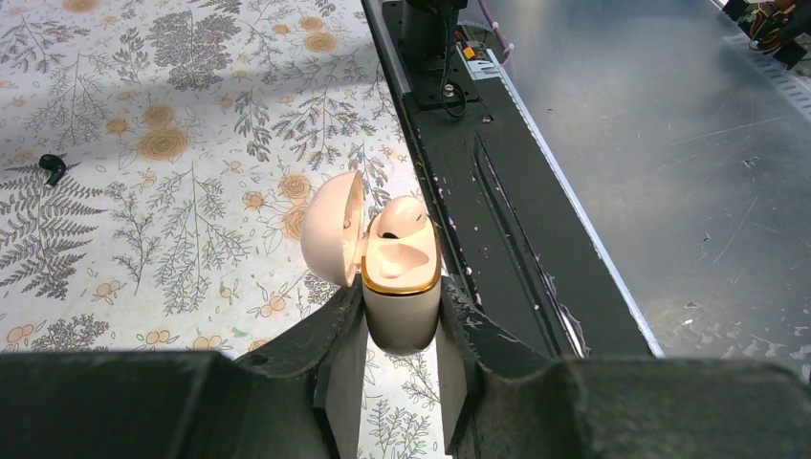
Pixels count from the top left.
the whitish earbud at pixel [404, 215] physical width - 0.016 m
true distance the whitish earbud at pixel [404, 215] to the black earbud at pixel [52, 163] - 0.395 m
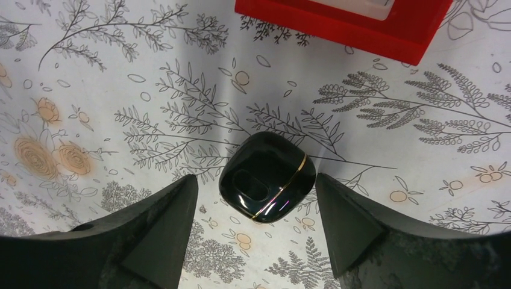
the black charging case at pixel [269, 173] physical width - 0.042 m
